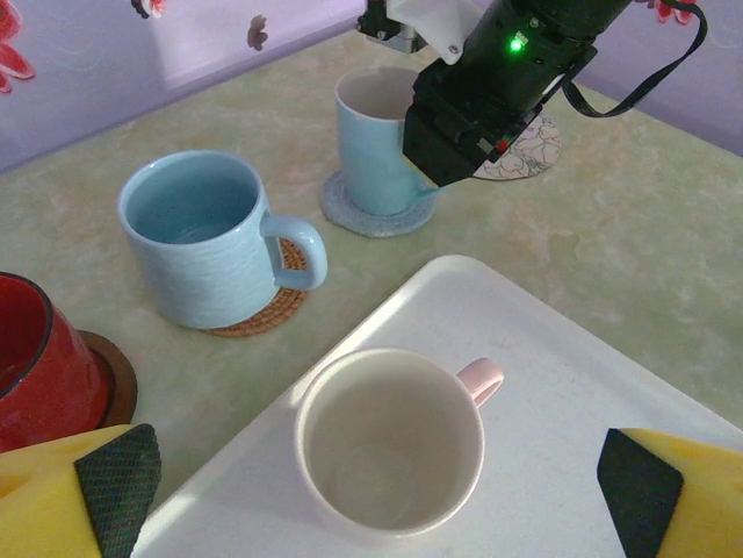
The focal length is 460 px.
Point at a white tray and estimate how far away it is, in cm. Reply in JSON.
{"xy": [535, 506], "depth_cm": 27.4}
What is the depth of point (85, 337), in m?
0.313
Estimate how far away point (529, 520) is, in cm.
26.9
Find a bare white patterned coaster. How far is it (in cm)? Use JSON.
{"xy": [532, 154], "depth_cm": 49.2}
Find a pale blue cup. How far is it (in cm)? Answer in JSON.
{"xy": [202, 229], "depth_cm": 36.0}
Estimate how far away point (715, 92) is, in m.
0.564
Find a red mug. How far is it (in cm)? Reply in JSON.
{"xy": [55, 386], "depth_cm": 22.8}
